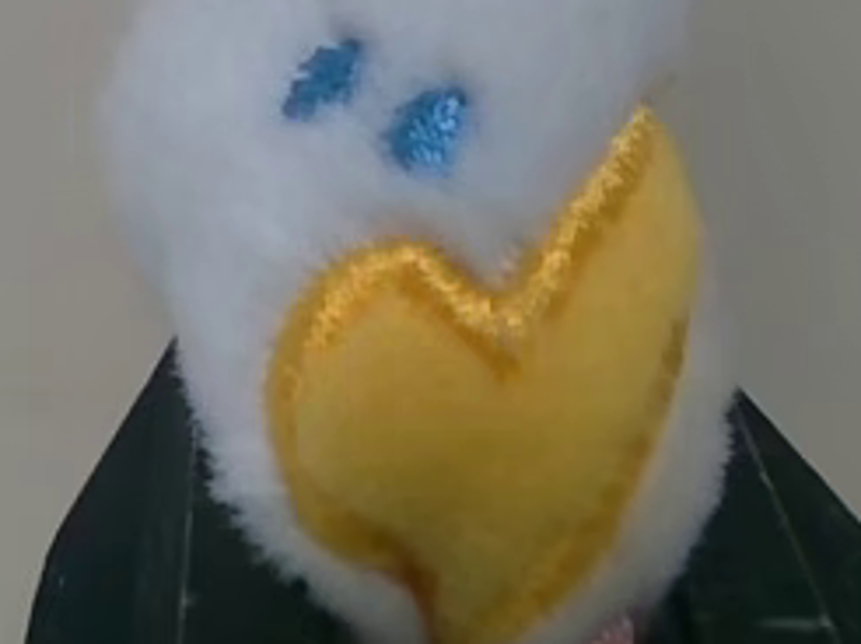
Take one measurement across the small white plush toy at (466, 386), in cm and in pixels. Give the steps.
Real size ≈ 2.6 cm
Edge pixels: (193, 416), (718, 359)
Size in pixels = √((718 - 193)² + (416 - 359)²) = 528 px
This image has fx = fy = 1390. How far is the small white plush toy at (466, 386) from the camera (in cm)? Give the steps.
Depth = focal length · real size / size in pixels = 1390 · 2.6 / 528 = 6.8 cm
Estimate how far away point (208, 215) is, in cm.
6.8
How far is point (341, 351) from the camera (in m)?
0.062
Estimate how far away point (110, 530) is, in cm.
7.1
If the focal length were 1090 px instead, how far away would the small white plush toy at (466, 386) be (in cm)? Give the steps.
Depth = focal length · real size / size in pixels = 1090 · 2.6 / 528 = 5.4 cm
